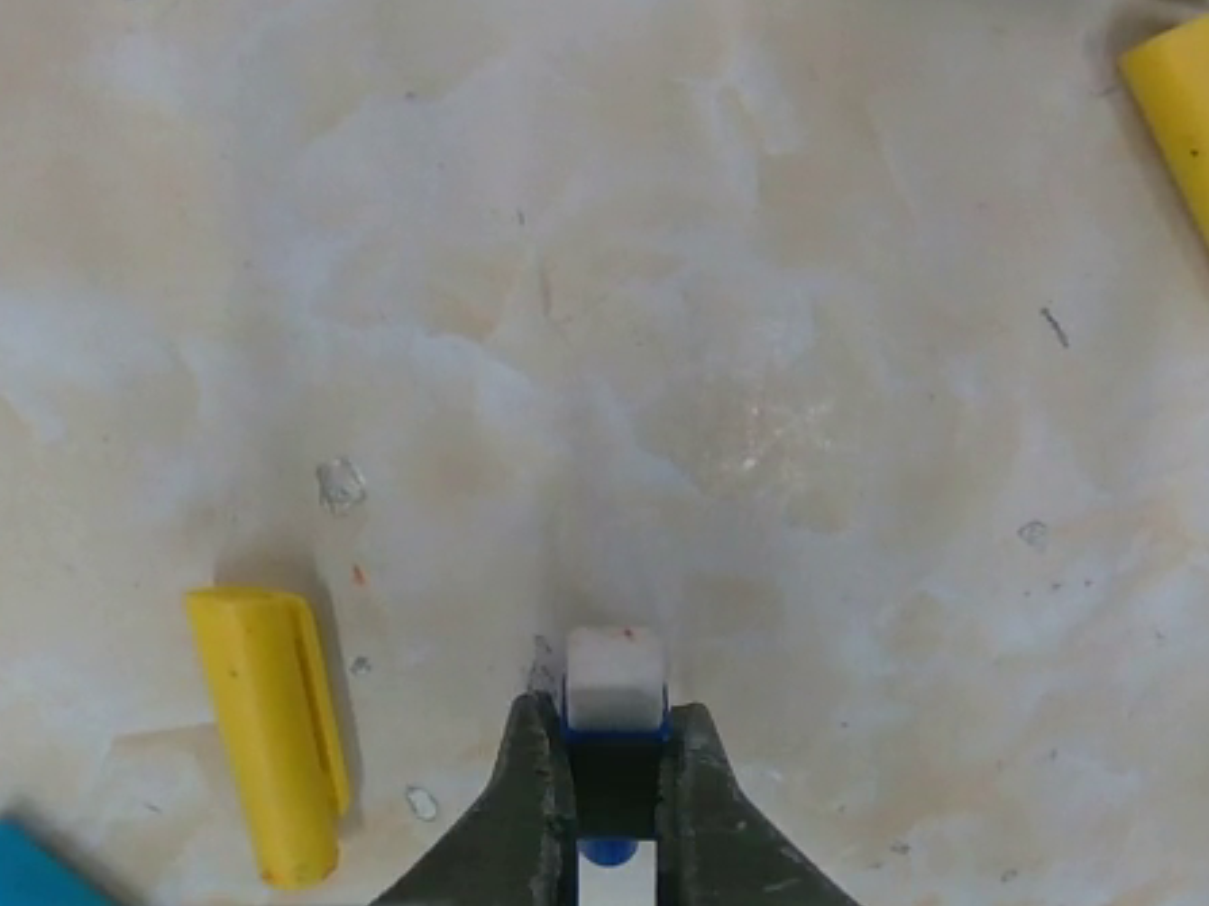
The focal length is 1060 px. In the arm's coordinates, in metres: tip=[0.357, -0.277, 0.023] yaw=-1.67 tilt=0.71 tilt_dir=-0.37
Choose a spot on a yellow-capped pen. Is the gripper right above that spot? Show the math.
Yellow-capped pen: pixel (1183, 77)
Where the gripper would land: (618, 714)
Gap right in the picture ≈ 0.075 m
Gap up in the picture ≈ 0.088 m
Picture right, in the arm's axes = (cos(yaw), sin(yaw)) = (cos(-1.67), sin(-1.67)) = (-0.099, -0.995)
Picture up, in the arm's axes = (-sin(yaw), cos(yaw)) = (0.995, -0.099)
Move = gap right * picture right + gap up * picture up = 0.075 * (-0.099, -0.995) + 0.088 * (0.995, -0.099) = (0.080, -0.083) m
Goal = tip + move = (0.357, -0.277) + (0.080, -0.083) = (0.437, -0.360) m
Distance to move = sqrt(0.080^2 + (-0.083)^2) = 0.115 m
Lined up (within 0.02 m)? 0.115 >= 0.02, so no
